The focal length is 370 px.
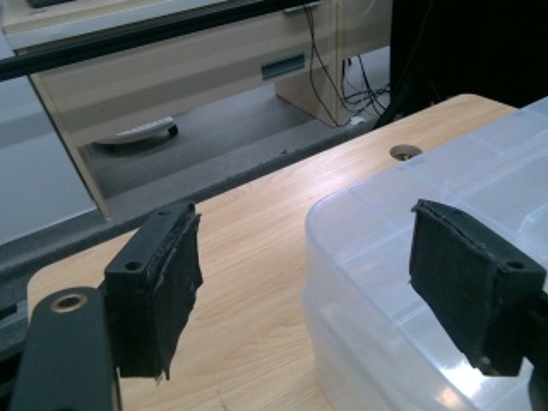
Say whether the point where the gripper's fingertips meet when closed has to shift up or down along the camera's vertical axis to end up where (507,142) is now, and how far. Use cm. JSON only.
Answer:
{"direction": "up", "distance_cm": 5.3}

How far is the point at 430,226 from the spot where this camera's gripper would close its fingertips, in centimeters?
3.7

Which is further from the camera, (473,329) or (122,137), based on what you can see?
(122,137)

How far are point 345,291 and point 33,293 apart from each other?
40.1 cm

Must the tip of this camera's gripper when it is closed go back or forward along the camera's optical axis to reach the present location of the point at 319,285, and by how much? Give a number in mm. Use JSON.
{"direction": "forward", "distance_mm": 109}

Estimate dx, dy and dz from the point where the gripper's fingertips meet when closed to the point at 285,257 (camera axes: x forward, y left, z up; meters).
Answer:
(0.323, -0.005, -0.054)

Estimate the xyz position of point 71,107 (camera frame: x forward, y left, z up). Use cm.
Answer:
(123.5, 68.6, 33.2)

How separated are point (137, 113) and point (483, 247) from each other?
1.437 metres

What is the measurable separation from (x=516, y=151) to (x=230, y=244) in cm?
31.3

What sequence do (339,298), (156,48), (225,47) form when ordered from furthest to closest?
(225,47), (156,48), (339,298)

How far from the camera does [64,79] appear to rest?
1.186 meters

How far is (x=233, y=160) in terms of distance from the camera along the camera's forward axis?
5.703 feet

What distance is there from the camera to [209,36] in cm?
135.4

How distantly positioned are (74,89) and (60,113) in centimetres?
9.4

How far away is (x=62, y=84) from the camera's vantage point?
1191mm

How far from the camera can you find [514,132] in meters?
0.278

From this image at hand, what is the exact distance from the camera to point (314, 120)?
1.950 meters

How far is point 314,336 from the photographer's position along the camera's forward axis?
256 mm

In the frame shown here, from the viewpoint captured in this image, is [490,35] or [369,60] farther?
[369,60]

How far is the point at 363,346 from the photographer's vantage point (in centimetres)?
20.3

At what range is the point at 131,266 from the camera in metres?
0.071

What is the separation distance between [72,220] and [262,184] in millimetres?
1149

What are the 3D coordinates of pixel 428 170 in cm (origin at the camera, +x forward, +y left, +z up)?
(25.3, -10.5, 2.4)

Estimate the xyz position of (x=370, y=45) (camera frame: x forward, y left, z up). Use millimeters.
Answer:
(1743, -452, 751)

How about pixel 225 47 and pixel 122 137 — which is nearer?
pixel 225 47

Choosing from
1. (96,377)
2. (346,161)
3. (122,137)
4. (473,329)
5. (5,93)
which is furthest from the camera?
(122,137)

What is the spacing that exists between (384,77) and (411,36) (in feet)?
1.839
